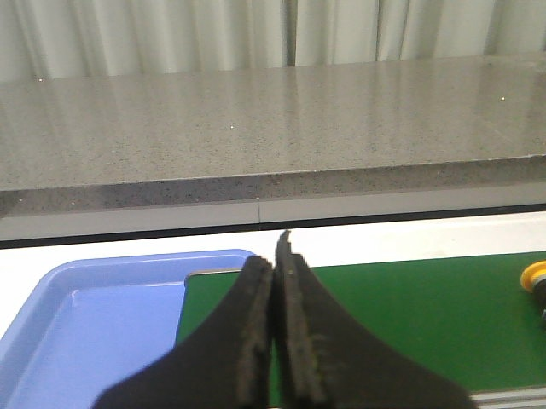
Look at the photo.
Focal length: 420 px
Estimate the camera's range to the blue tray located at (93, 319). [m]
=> 0.480 meters
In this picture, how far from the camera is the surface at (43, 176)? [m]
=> 0.598 meters
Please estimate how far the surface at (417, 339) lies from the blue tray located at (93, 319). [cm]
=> 35.0 centimeters
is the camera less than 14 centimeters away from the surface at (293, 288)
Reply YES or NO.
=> YES
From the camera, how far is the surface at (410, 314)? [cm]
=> 37.3 centimeters
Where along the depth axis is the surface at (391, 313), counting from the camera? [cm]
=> 37.5 centimeters
